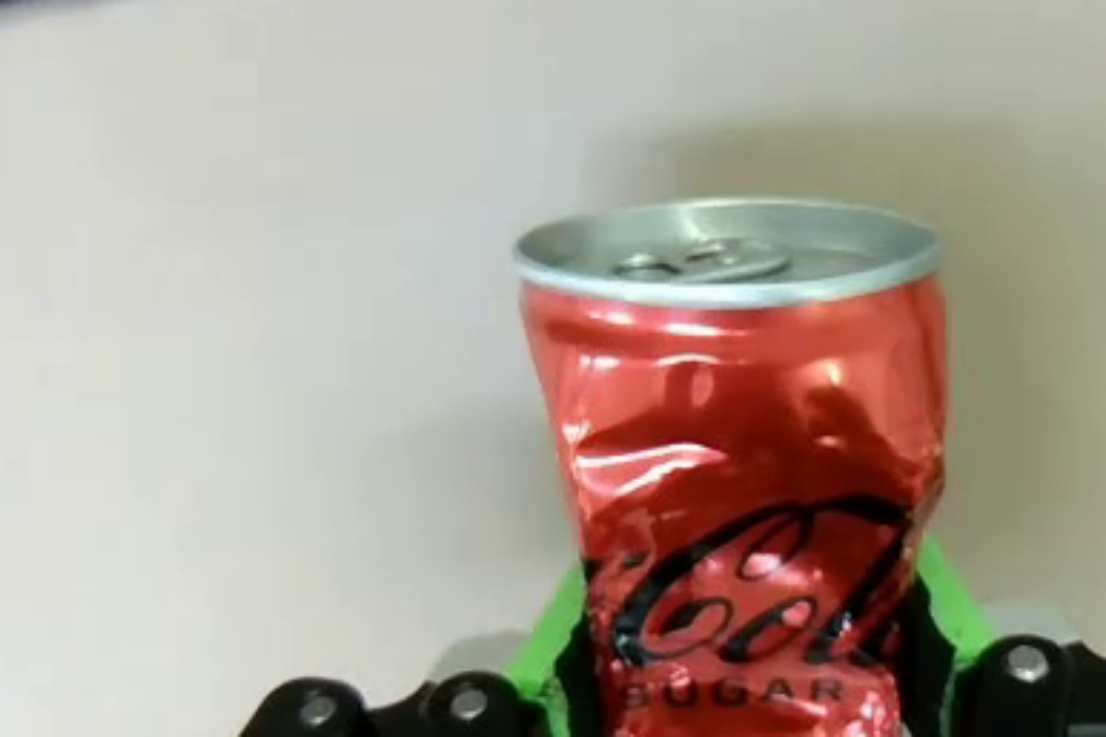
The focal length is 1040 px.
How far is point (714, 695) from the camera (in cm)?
12.1
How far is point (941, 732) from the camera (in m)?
0.12
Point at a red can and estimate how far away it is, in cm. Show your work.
Position in the image: (737, 354)
Edges: (584, 567), (918, 533)
Size in the image = √((918 − 584)² + (567 − 533)²) = 336 px
True size ≈ 4.0 cm
Depth = focal length × true size ÷ size in the image = 1040 × 4.0 ÷ 336 = 12.4 cm
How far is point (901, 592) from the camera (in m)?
0.12
